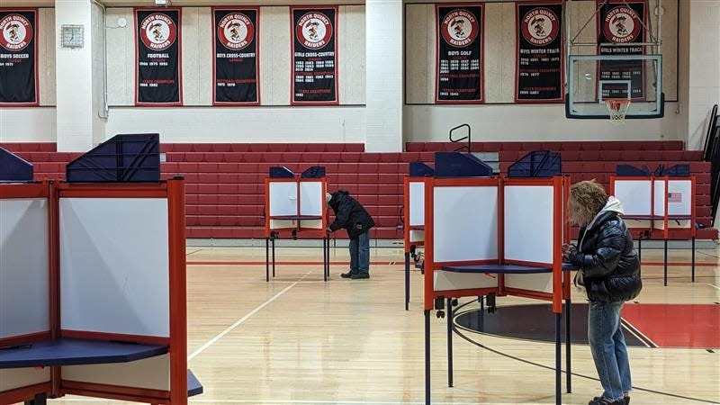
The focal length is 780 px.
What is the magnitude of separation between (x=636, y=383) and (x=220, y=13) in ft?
52.0

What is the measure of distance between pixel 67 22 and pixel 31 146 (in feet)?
10.5

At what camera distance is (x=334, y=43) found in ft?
62.4

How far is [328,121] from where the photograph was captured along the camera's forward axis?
19125 mm

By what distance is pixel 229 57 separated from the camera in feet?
62.8

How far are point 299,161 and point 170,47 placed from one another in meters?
4.52

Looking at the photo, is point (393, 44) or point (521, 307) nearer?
point (521, 307)

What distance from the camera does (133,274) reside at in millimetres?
2477

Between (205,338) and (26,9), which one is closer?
(205,338)

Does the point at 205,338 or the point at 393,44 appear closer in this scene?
the point at 205,338

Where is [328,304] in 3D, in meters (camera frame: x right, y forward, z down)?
(-0.38, 9.30, 1.21)

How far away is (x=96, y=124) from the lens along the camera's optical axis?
18828 millimetres

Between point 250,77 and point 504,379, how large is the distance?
48.4 feet

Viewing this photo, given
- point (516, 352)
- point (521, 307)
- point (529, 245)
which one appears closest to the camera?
point (529, 245)

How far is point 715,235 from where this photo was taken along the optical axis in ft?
54.5

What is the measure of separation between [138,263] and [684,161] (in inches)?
662

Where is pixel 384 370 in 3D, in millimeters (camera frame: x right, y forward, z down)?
(187, 5918, 1269)

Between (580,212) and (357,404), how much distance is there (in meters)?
1.80

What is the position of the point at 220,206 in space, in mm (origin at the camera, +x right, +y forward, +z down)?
(-3165, 17812, 92)

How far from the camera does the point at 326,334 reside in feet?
24.4

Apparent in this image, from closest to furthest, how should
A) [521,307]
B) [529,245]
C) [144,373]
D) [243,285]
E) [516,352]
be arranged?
[144,373], [529,245], [516,352], [521,307], [243,285]

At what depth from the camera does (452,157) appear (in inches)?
189

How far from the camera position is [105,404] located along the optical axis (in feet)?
16.2
